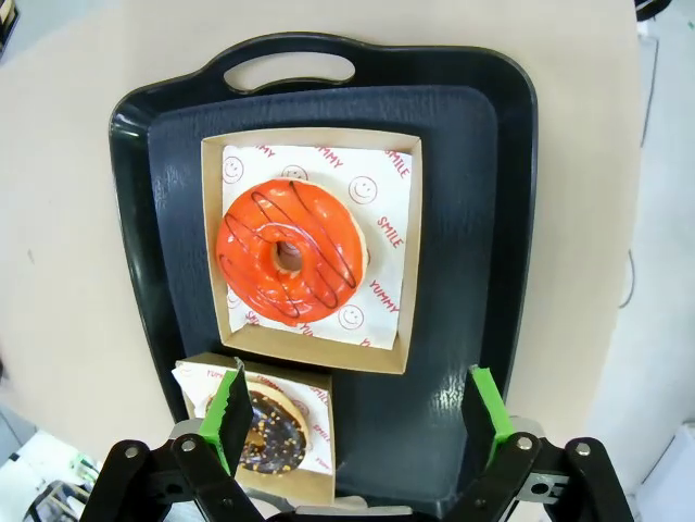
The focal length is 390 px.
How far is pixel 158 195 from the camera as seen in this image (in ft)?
0.911

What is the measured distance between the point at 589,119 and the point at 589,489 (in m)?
0.206

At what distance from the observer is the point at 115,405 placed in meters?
0.399

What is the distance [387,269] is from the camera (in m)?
0.249

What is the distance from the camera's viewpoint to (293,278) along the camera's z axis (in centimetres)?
23.7

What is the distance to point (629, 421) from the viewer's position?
1185mm

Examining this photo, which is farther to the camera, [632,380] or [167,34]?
[632,380]

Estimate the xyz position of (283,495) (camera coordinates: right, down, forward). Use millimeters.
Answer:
(-62, 202, 311)

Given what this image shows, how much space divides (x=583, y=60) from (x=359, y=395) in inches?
11.09

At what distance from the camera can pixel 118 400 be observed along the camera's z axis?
0.392m

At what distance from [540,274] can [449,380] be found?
10.1cm

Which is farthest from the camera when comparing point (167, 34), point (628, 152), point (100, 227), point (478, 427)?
point (100, 227)

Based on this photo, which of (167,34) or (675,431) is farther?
(675,431)

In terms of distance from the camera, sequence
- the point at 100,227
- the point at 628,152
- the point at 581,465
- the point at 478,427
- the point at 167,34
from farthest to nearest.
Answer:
the point at 100,227
the point at 167,34
the point at 628,152
the point at 478,427
the point at 581,465

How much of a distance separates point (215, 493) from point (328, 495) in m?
0.279

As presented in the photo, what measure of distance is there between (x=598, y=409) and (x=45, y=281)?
159.8 centimetres

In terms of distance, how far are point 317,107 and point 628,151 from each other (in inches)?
7.72

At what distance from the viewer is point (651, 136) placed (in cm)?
85.0

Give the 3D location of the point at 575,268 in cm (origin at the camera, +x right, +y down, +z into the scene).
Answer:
(14.4, -0.1, 22.8)

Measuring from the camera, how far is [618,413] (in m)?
1.184

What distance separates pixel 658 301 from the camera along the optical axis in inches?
39.81

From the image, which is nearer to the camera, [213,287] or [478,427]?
[478,427]

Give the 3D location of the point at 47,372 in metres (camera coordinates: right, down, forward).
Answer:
(-0.438, 0.147, 0.431)
